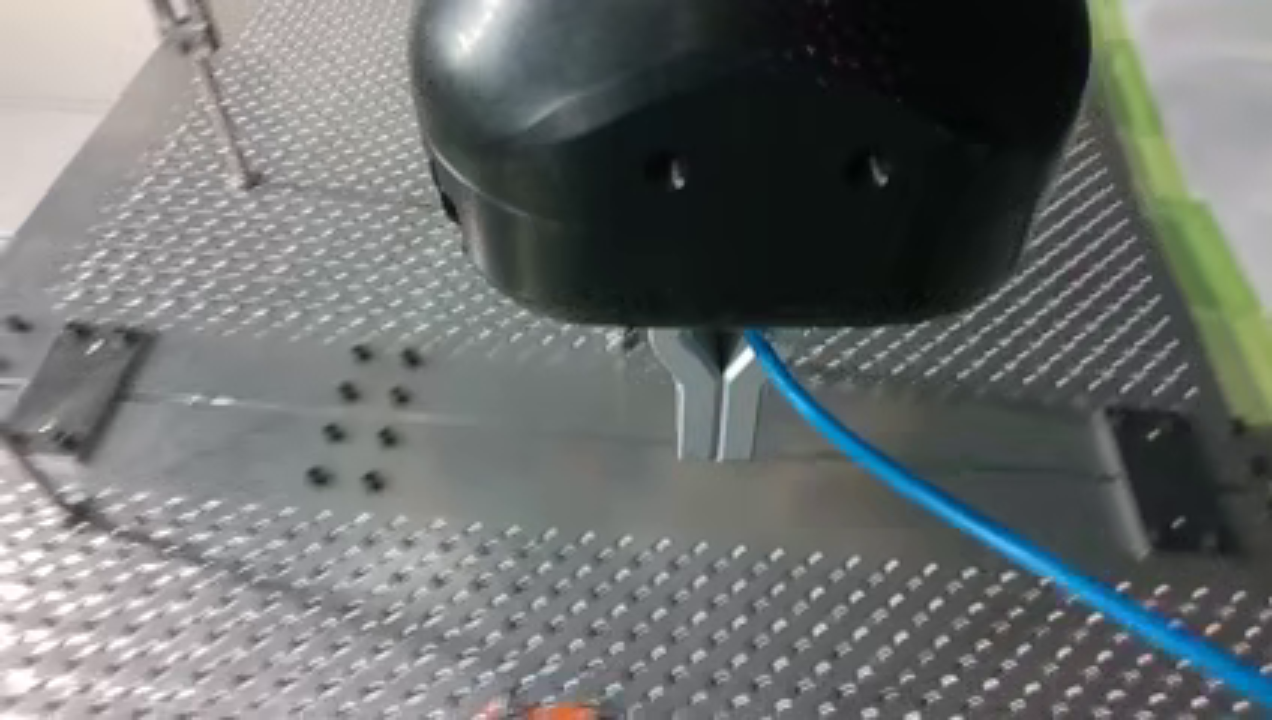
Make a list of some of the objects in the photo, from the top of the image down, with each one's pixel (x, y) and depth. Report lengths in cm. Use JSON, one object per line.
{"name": "metal rod", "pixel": [238, 169], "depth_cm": 64.7}
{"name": "black metal bracket", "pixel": [73, 394], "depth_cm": 52.5}
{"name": "black metal bracket", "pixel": [1174, 490], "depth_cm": 51.2}

